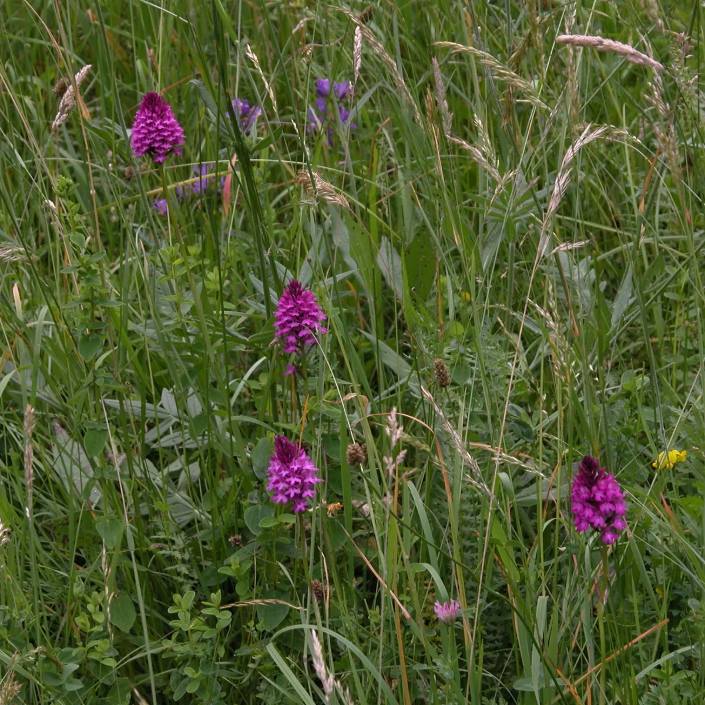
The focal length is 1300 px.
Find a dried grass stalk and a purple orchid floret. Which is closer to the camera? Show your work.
Dried grass stalk: pixel (567, 169), depth ≈ 87.3 cm
Purple orchid floret: pixel (598, 500), depth ≈ 74.0 cm
Compare the depths: 74.0 < 87.3
Closer to the camera: purple orchid floret
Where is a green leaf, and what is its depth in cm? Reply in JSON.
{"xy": [261, 458], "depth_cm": 90.7}
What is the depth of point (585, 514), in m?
0.740
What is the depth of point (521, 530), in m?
0.955
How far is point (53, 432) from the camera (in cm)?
102.8
